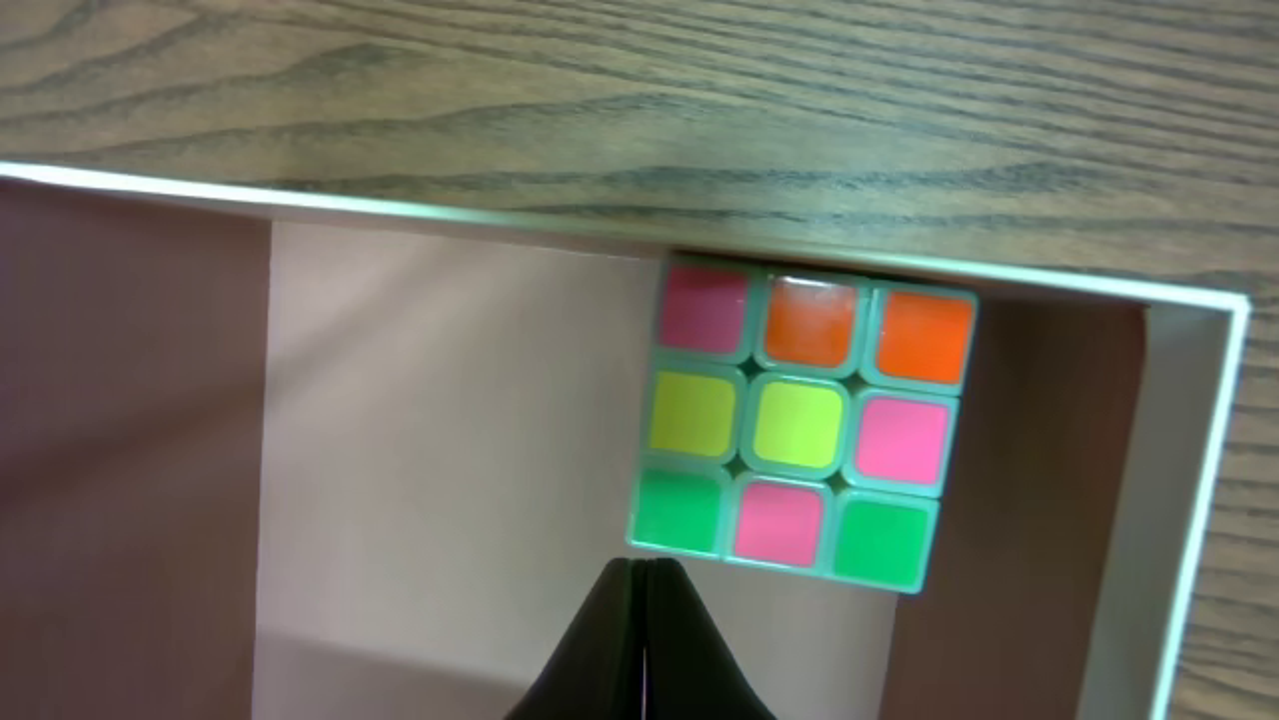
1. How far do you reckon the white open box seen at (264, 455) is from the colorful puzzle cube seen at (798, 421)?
They're about 157 mm apart.
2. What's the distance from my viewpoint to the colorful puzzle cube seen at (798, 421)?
It's roughly 114 mm from the lens.
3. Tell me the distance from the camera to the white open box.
189 mm.
